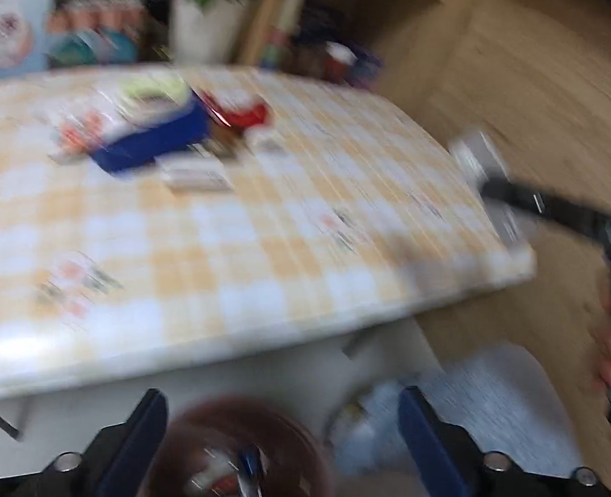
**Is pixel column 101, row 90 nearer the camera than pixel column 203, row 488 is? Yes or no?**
yes

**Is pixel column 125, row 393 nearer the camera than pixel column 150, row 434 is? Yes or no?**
no

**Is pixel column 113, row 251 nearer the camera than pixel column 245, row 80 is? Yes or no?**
yes

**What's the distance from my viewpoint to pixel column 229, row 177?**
It's 39 cm away.

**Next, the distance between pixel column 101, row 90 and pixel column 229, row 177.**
My estimate is 22 cm.

